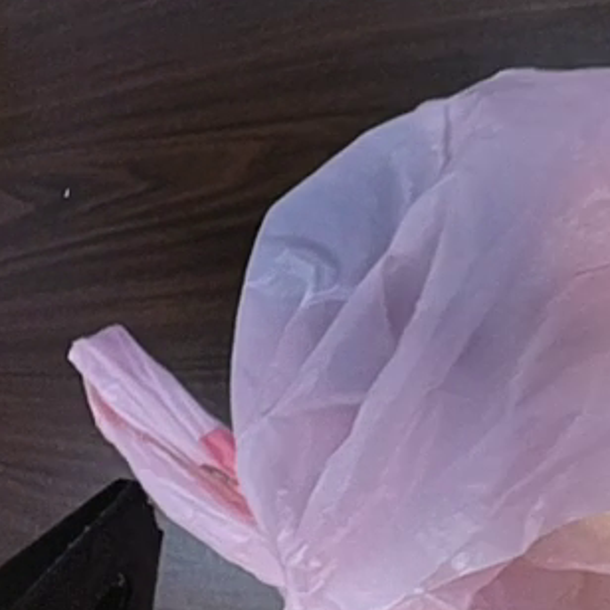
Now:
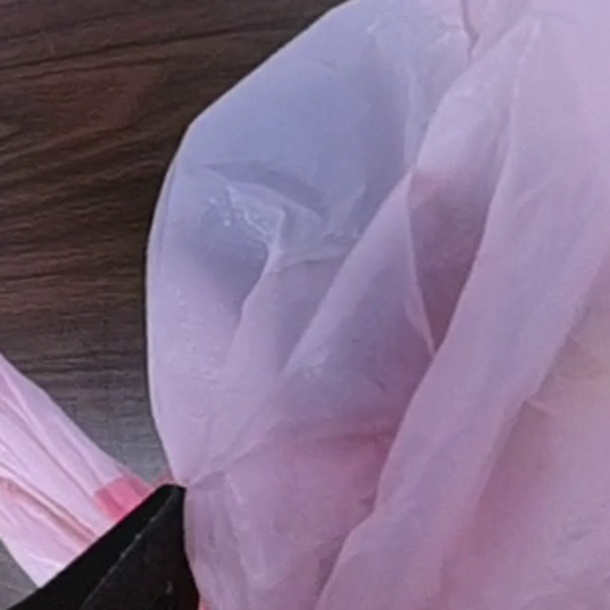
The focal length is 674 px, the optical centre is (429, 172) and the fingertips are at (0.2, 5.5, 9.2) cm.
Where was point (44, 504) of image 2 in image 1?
[166, 446]
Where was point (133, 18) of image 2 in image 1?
[240, 104]
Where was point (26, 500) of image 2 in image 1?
[154, 444]
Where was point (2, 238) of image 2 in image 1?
[141, 268]
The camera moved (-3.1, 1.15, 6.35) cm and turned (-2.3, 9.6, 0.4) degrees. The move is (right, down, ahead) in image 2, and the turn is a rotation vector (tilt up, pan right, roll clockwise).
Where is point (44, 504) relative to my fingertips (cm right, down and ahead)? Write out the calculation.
In image 1: (166, 446)
Lens distortion: too large to triangulate
Depth by eye ≈ 11.9 cm
Right of the camera ≈ -8.5 cm
Down from the camera ≈ 7.3 cm
Offset = (right, down, depth) − fingertips = (-8.5, 7.3, 11.9) − (0.2, 5.5, 9.2) = (-8.7, 1.8, 2.7) cm
Between the fingers? no
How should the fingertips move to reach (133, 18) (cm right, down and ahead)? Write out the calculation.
In image 1: (240, 104)
Lens distortion: too large to triangulate
Depth by eye ≈ 21.3 cm
Right of the camera ≈ -10.2 cm
Down from the camera ≈ -5.3 cm
Offset = (right, down, depth) − fingertips = (-10.2, -5.3, 21.3) − (0.2, 5.5, 9.2) = (-10.4, -10.8, 12.1) cm
Between the fingers? no
